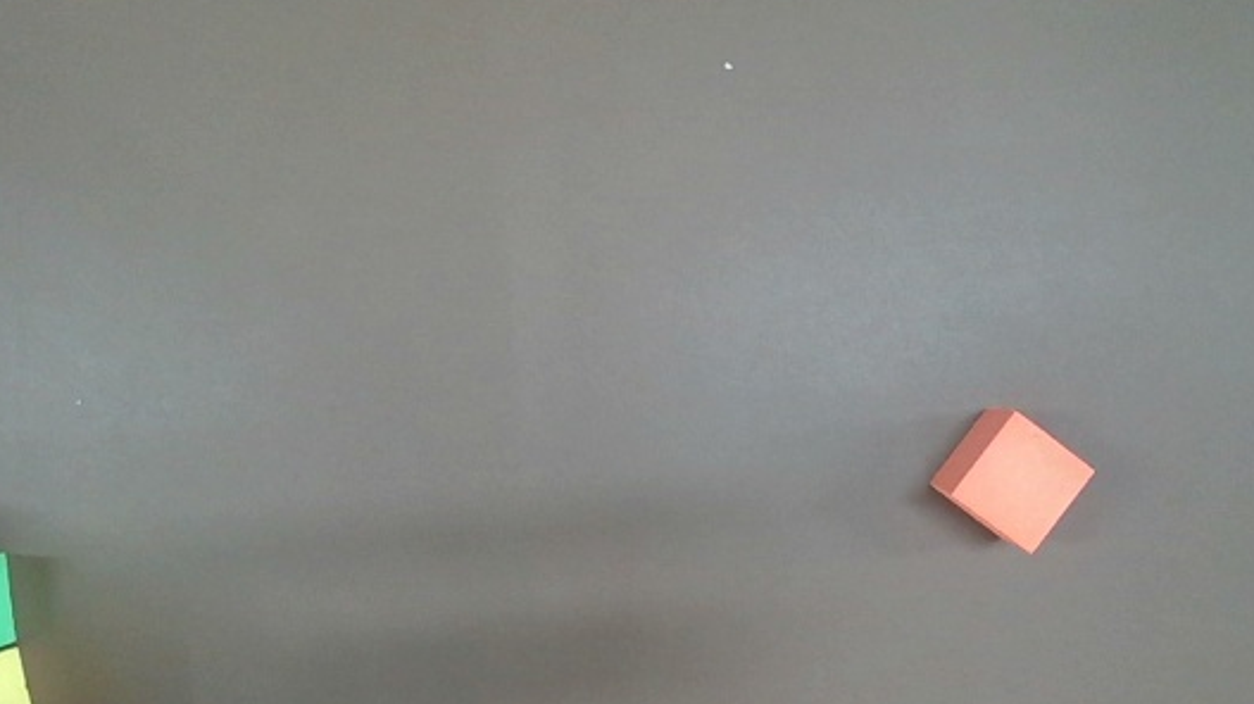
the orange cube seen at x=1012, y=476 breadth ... 7.1cm
